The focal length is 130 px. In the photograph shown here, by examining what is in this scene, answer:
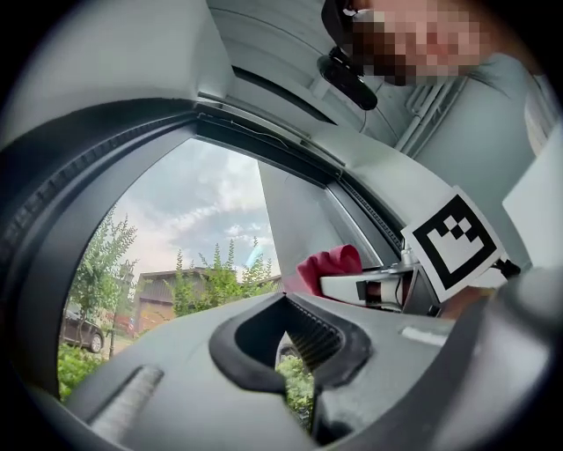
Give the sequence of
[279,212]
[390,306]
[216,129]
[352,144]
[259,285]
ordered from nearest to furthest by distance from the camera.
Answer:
1. [390,306]
2. [216,129]
3. [352,144]
4. [279,212]
5. [259,285]

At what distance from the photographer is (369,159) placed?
539mm

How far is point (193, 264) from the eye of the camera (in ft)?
6.345

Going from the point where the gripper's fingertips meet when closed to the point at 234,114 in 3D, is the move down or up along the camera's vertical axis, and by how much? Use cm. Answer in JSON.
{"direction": "up", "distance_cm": 44.1}

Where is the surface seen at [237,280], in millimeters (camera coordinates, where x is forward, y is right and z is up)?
(2069, -771, -923)

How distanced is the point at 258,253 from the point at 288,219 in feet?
4.582

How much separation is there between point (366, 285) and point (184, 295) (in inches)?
97.10

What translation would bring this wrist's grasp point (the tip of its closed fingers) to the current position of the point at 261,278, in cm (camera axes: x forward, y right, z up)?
(209.7, -38.1, -87.5)

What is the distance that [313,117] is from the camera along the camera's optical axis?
976mm

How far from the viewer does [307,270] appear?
17.9 cm

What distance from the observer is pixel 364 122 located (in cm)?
125.9

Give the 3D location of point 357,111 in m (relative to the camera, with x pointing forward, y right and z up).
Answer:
(1.165, 0.885, 1.359)

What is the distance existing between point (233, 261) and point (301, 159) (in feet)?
7.312

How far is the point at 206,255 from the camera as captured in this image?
2086 millimetres

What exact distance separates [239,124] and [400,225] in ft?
2.185

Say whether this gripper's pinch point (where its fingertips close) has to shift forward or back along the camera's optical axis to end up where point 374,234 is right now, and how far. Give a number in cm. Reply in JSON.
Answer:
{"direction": "forward", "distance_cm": 31.1}

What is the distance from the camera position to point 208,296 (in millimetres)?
1782

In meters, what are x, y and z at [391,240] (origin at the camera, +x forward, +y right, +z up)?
(0.368, 0.357, -0.051)

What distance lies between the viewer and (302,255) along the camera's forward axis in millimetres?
909

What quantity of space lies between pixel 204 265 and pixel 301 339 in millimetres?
2480

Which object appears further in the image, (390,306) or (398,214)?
(398,214)

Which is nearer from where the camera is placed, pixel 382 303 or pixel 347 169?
pixel 382 303

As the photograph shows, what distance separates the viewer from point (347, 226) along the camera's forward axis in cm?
56.7

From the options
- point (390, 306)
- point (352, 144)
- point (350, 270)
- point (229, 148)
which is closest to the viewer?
point (390, 306)

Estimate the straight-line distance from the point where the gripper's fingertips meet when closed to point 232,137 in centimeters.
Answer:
51.2

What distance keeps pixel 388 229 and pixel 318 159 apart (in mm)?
404

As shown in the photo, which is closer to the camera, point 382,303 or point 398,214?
point 382,303
